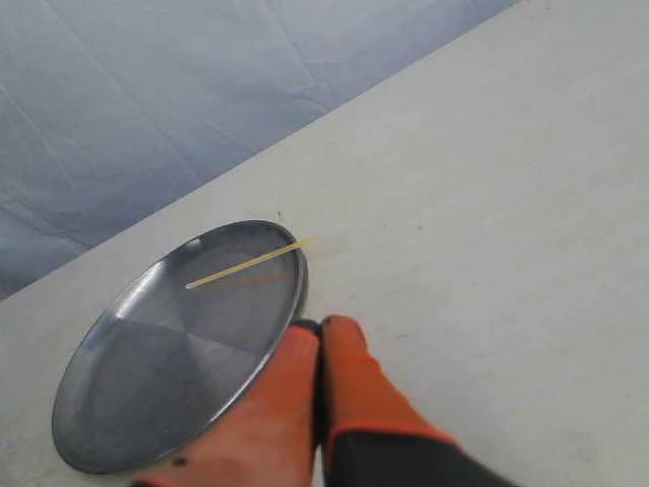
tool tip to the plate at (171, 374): 13.5 inches
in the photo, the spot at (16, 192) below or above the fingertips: above
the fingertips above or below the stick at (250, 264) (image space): below
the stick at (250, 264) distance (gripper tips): 14.8 inches
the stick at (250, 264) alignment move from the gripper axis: left 2.6 inches, down 5.4 inches
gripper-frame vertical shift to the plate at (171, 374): down 7.8 inches
